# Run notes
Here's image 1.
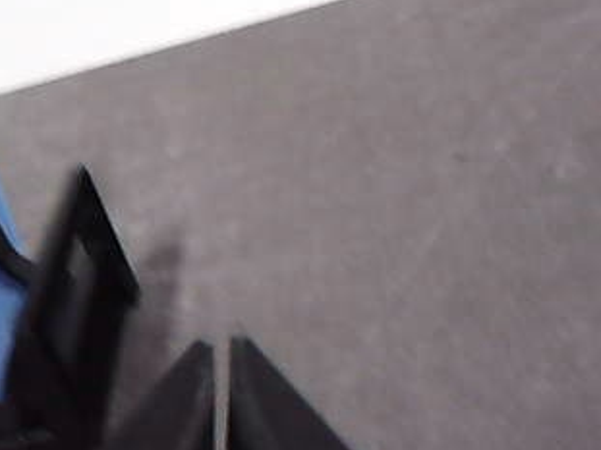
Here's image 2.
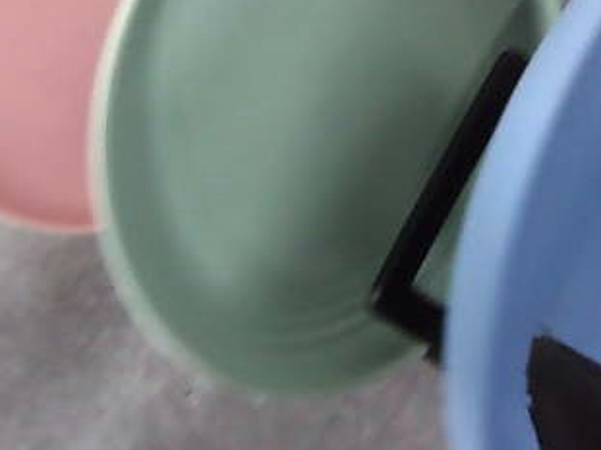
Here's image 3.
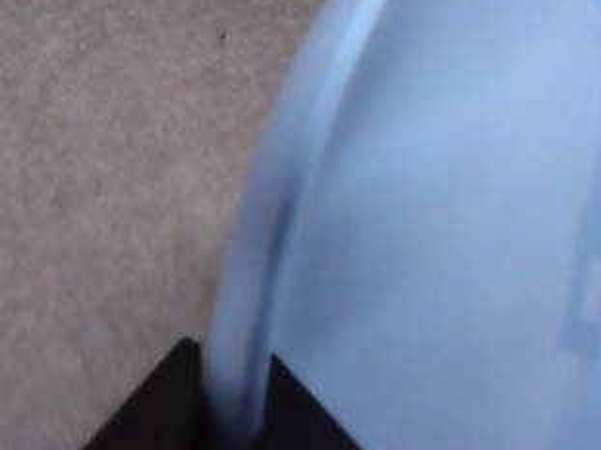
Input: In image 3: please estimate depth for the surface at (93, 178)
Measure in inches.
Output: Approximately 9.2 inches.
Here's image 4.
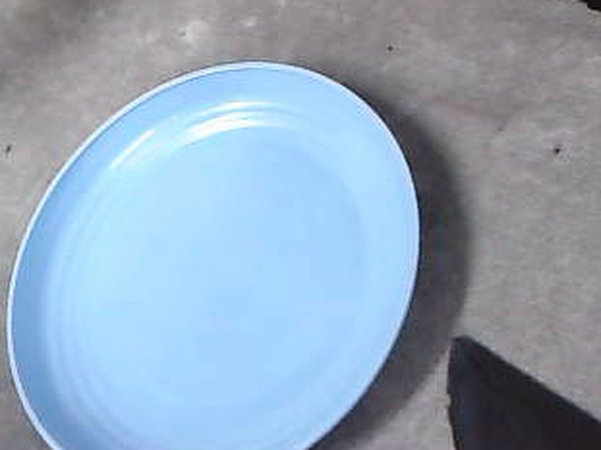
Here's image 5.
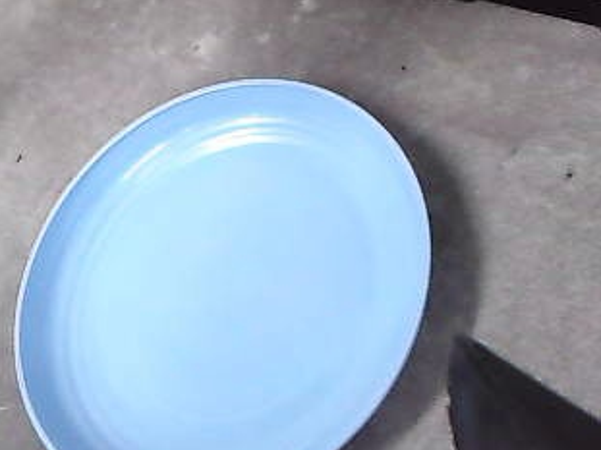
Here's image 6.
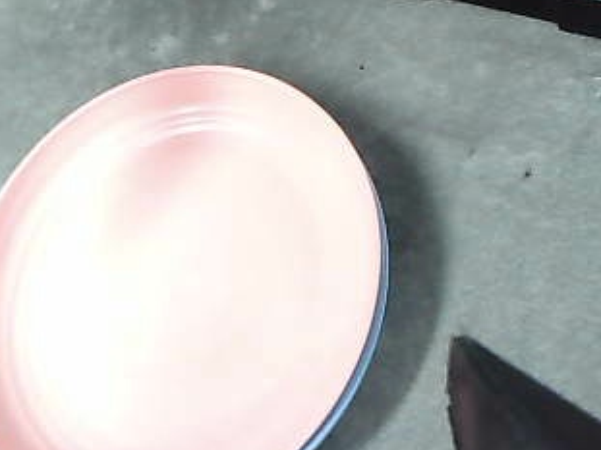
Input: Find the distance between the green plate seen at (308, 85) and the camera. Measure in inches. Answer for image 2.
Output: It's roughly 12.2 inches from the lens.
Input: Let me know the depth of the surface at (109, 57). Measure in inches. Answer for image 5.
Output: Depth: 19.8 inches.
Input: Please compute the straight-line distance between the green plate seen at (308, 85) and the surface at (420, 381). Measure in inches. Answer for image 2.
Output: It's about 5.4 inches.
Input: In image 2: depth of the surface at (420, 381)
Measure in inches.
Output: Depth: 14.6 inches.
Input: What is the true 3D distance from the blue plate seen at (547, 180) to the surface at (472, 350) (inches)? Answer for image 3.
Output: I get 1.5 inches.
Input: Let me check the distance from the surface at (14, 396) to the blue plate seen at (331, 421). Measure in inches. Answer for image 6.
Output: Roughly 5.9 inches in a straight line.
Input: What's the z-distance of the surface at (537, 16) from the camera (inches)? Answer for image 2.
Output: Close to 13.4 inches.
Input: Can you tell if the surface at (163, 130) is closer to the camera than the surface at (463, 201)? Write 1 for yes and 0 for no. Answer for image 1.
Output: 0
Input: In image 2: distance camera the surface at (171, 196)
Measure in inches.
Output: It's 11.2 inches away.
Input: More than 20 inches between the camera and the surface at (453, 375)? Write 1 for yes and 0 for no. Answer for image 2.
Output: 0
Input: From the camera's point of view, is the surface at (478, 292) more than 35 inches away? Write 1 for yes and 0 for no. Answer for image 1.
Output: 0
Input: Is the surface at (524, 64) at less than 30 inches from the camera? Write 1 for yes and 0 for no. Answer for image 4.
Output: 1
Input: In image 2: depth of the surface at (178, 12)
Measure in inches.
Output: Roughly 10.3 inches.
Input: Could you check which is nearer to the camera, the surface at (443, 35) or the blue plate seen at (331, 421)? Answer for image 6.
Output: Looks like the blue plate seen at (331, 421).
